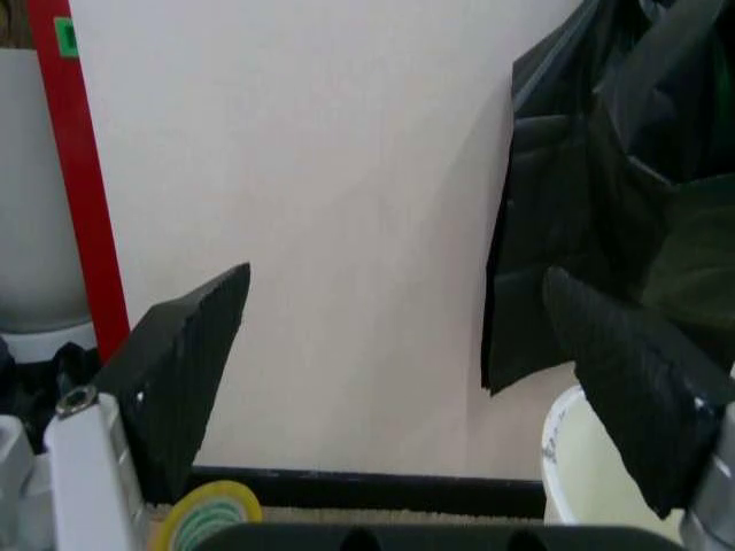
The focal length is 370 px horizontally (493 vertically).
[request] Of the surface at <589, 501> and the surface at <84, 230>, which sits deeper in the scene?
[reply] the surface at <84, 230>
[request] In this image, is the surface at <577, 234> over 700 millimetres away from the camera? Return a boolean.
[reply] false
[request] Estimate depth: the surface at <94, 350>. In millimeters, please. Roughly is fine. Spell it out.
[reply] seven hundred seventeen millimetres
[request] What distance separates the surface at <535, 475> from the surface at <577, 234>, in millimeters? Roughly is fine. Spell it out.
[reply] three hundred two millimetres
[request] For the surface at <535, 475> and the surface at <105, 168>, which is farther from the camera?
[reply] the surface at <535, 475>
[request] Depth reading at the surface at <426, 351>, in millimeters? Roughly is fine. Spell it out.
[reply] four hundred ninety-seven millimetres
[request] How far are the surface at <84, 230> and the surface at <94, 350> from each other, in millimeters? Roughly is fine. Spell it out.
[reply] two hundred nine millimetres
